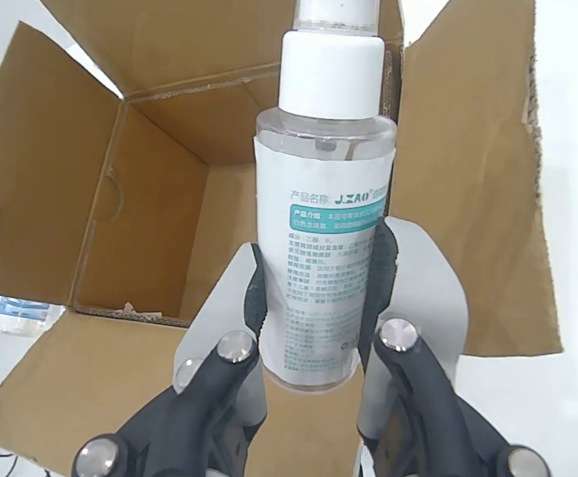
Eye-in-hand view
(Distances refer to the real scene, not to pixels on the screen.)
What is the Euclidean distance between the spot at column 504, row 230 and the spot at column 403, row 175?
116 mm

how about the spot at column 554, row 92, is it farther than 200 mm from the camera
Yes or no?
yes

From where the camera stands, is the spot at column 13, row 471 or the spot at column 568, row 417 closer?
the spot at column 568, row 417

camera to the spot at column 302, row 463 longer than camera to the spot at column 504, row 230? Yes or no?
yes

From this vantage point, how far off is the spot at column 403, row 175?
254 mm

The spot at column 496, row 30 is how far from the camera?
167 mm

